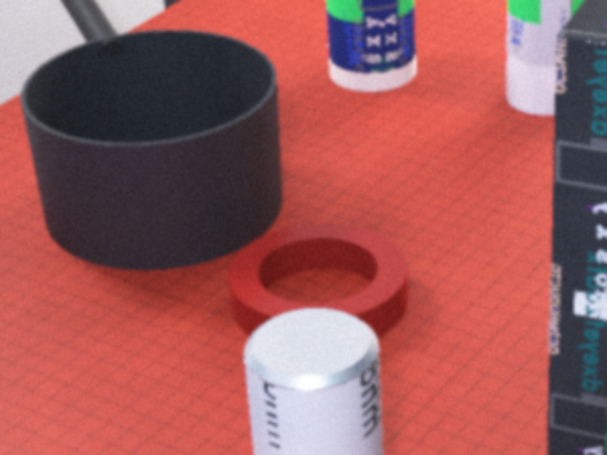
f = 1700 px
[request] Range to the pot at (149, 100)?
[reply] It's roughly 124.5 centimeters from the lens.
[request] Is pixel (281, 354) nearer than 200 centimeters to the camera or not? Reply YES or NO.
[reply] YES.
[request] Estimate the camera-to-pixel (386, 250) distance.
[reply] I'd say 108.7 centimeters.
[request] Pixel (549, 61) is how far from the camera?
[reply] Depth: 125.9 centimeters.
